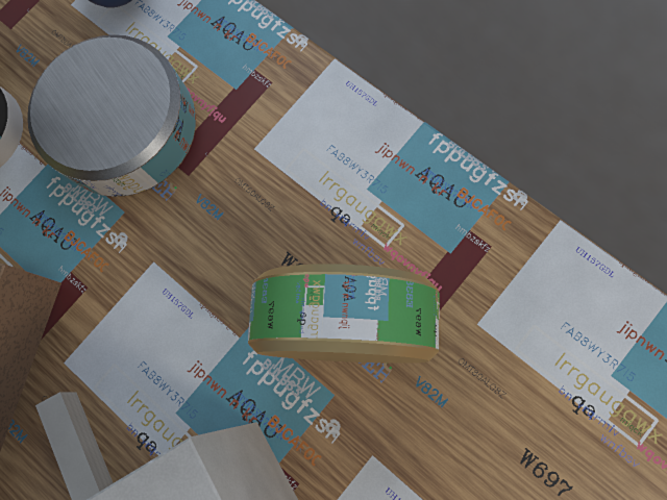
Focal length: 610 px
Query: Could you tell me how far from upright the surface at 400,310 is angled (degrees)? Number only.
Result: 52
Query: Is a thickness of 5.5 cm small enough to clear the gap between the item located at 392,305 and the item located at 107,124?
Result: Yes.
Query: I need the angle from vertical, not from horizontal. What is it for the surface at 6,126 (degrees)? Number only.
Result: 1
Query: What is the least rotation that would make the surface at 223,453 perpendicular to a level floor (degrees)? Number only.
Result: 0
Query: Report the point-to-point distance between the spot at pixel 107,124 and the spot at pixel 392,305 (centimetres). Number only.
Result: 18.5
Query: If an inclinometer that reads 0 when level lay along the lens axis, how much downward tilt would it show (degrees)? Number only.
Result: 76
